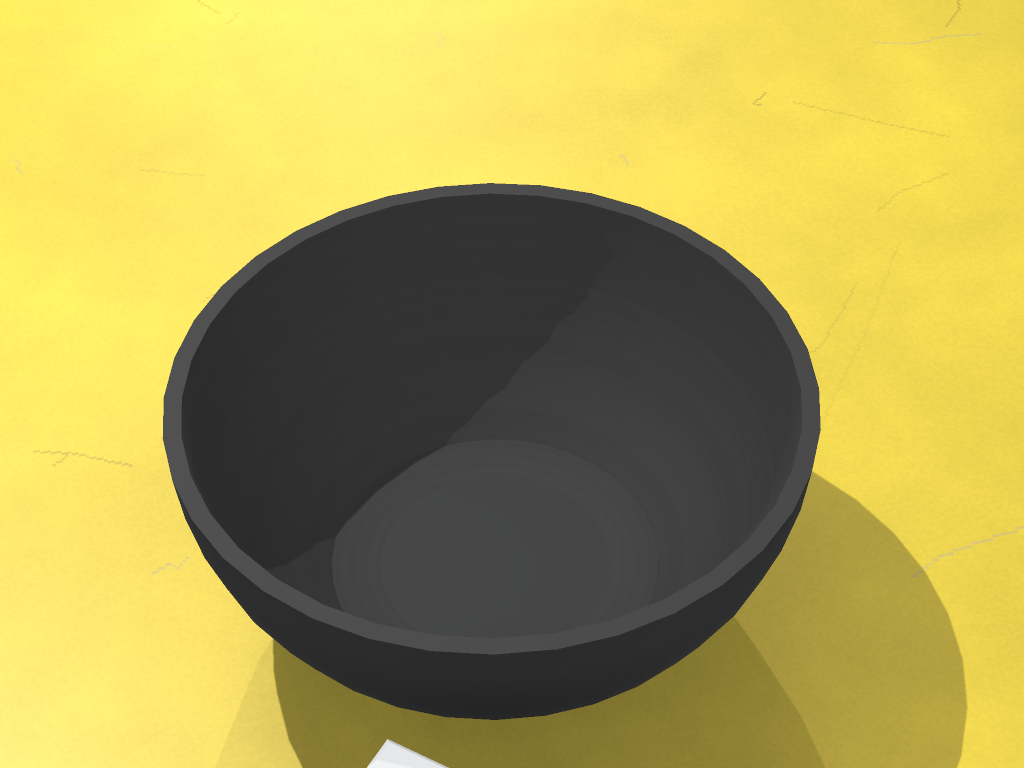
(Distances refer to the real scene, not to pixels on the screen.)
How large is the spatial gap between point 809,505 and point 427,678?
10.4 cm

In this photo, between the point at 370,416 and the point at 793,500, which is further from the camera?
the point at 370,416

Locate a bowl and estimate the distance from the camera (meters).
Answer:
(492, 445), 0.398 meters

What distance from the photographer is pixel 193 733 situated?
358 millimetres

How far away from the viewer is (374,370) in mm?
394

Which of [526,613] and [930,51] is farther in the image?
[930,51]

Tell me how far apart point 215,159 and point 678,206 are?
10.3cm

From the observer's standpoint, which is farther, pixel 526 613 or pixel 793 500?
pixel 526 613

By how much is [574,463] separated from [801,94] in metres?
0.13

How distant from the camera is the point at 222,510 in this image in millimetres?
358

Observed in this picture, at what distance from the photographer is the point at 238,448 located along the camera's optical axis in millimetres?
371

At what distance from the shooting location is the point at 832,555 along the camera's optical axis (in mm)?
385

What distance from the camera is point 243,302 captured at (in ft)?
1.21

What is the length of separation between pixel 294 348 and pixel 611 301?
0.06 metres

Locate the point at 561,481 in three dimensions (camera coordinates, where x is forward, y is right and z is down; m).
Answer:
(0.392, 0.009, 0.018)

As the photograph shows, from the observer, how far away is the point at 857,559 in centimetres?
38.4

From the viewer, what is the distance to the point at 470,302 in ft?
1.30

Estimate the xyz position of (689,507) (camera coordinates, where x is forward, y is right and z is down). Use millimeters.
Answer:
(379, 32, 22)
